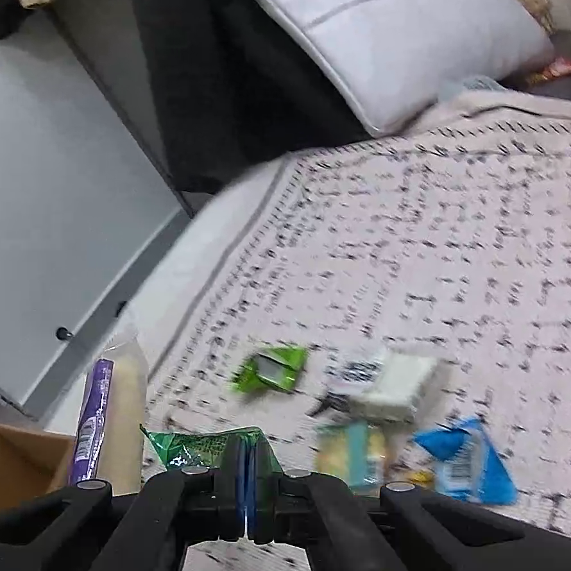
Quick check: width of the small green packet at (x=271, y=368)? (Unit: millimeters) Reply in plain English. The width of the small green packet at (x=271, y=368) is 33 mm.
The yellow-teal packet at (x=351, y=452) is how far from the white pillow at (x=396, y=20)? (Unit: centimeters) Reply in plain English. Taking depth into account, the white pillow at (x=396, y=20) and the yellow-teal packet at (x=351, y=452) are 50 cm apart.
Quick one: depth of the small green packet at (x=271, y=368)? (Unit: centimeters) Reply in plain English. The small green packet at (x=271, y=368) sits 35 cm from the camera.
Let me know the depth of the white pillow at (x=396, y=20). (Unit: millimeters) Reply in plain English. In camera coordinates, the white pillow at (x=396, y=20) has a depth of 464 mm.
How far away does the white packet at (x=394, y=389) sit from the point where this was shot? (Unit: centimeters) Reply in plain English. The depth of the white packet at (x=394, y=389) is 28 cm.
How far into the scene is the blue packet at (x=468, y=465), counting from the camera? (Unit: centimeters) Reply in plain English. In this image, the depth of the blue packet at (x=468, y=465) is roughly 22 cm.
